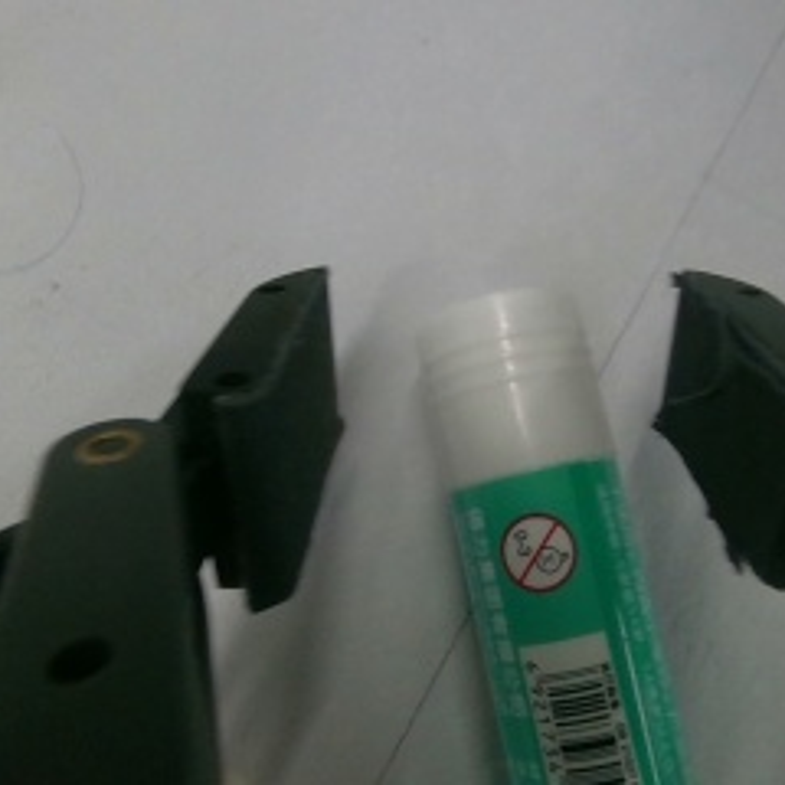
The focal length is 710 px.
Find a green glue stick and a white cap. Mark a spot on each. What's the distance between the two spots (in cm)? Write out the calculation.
Green glue stick: pixel (547, 547), depth ≈ 9.2 cm
White cap: pixel (505, 351), depth ≈ 9.8 cm
Gap across the image ≈ 2.6 cm
Depth gap = 9.8 - 9.2 = 0.6 cm
Distance = √(gap across the image² + depth gap²) = √(2.6² + 0.6²) = 2.7 cm
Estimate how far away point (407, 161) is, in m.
0.130
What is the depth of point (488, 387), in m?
0.097
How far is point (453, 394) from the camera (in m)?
0.099
